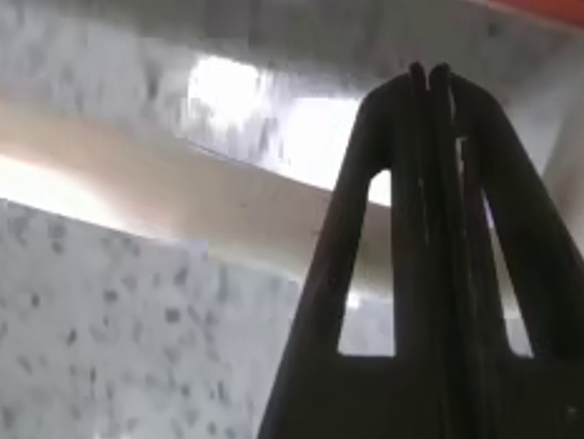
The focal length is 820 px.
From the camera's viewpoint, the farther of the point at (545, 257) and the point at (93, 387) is the point at (93, 387).
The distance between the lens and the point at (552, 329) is 8.4 cm.
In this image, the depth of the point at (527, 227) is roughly 9.5 cm.
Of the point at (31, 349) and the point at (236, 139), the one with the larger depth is the point at (31, 349).
